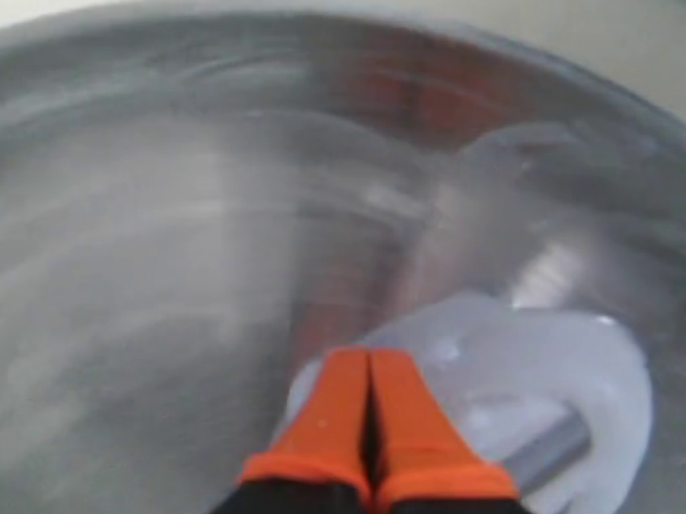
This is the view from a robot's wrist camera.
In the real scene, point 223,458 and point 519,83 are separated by 8.9 centimetres, point to point.
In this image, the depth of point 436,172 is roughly 12.3 centimetres.
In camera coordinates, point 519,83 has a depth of 12.0 centimetres.
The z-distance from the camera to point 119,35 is 11.7 centimetres.
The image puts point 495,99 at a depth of 12.0 centimetres.
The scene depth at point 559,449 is 12.9 centimetres.
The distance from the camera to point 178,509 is 12.8 centimetres.
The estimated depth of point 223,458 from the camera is 12.7 centimetres.
